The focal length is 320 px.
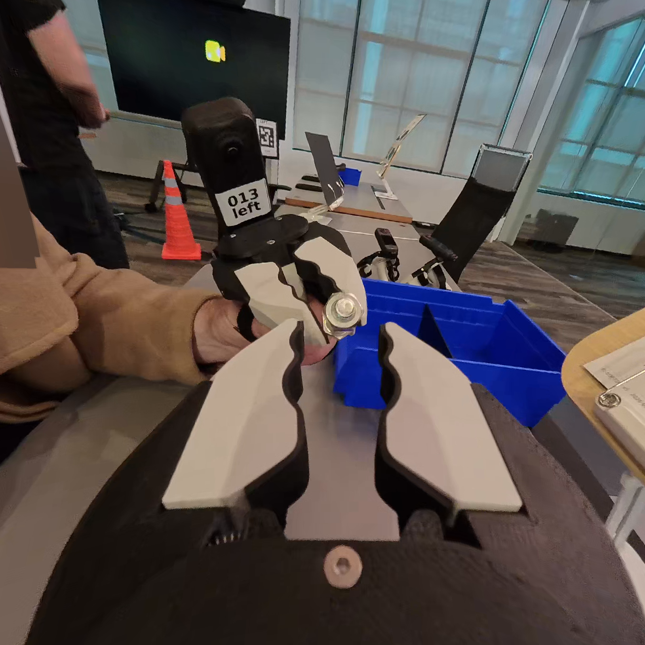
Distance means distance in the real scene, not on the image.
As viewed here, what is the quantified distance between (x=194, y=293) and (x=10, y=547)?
252 mm

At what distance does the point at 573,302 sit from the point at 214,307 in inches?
149.47

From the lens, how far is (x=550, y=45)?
4.09 m

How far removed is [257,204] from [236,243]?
39 mm

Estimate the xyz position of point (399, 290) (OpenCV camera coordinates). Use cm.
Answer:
(13.1, -5.2, 53.4)

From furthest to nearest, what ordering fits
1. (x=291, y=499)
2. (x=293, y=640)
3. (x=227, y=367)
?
(x=227, y=367) > (x=291, y=499) > (x=293, y=640)

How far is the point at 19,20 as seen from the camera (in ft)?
2.73

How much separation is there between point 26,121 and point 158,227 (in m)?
2.64

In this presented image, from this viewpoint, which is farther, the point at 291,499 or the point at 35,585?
the point at 35,585

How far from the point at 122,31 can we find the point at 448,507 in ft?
14.79

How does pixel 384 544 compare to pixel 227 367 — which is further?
pixel 227 367

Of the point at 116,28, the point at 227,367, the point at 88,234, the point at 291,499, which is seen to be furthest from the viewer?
the point at 116,28

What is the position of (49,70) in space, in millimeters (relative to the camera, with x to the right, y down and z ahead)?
(-690, -637, 909)

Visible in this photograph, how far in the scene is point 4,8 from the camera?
2.661ft

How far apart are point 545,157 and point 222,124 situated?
18.708 ft

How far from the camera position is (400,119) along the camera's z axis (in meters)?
4.60

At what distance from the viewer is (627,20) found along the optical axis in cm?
321.3

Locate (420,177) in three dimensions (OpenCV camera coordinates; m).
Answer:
(1.478, -2.133, 4.825)

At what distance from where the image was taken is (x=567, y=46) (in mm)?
3830

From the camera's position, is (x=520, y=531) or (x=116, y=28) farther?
(x=116, y=28)

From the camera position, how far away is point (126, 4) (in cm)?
312.4

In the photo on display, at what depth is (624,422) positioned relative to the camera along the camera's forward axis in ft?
0.57

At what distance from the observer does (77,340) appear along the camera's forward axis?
0.37 m
